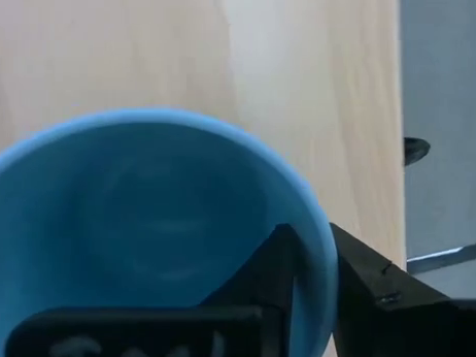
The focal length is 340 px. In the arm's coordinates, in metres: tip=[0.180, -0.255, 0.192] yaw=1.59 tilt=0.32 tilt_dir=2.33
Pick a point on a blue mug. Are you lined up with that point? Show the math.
Blue mug: pixel (119, 213)
Going straight down, the gripper lands at: (263, 198)
Gap right in the picture ≈ -0.063 m
Gap up in the picture ≈ 0.000 m
Picture right, in the arm's axes = (cos(yaw), sin(yaw)) = (cos(1.59), sin(1.59)) = (-0.019, 1.000)
Picture up, in the arm's axes = (-sin(yaw), cos(yaw)) = (-1.000, -0.019)
Move = gap right × picture right + gap up × picture up = -0.063 × (-0.019, 1.000) + 0.000 × (-1.000, -0.019) = (0.001, -0.063) m
Goal = tip + move = (0.180, -0.255) + (0.001, -0.063) = (0.181, -0.318) m
Distance to move = √(0.001² + (-0.063)²) = 0.063 m
Lined up (within 0.02 m)? 0.063 ≥ 0.02, so no
